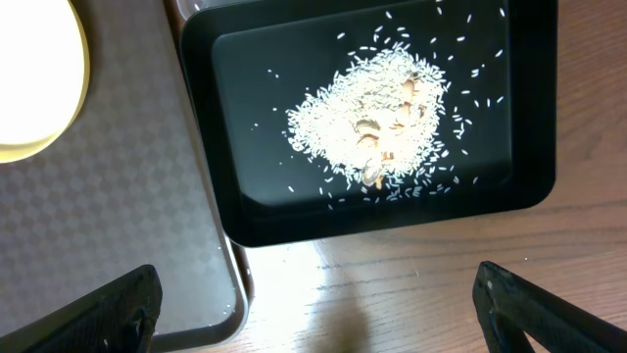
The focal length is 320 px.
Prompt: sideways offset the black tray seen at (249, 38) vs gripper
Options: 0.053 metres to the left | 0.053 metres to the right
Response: 0.053 metres to the left

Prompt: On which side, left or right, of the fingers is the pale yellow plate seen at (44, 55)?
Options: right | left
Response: left

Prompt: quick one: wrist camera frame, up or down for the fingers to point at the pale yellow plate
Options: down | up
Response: up

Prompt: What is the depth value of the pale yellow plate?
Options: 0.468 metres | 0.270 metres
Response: 0.270 metres

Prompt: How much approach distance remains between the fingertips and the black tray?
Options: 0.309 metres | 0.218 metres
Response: 0.218 metres

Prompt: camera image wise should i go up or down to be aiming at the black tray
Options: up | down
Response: up

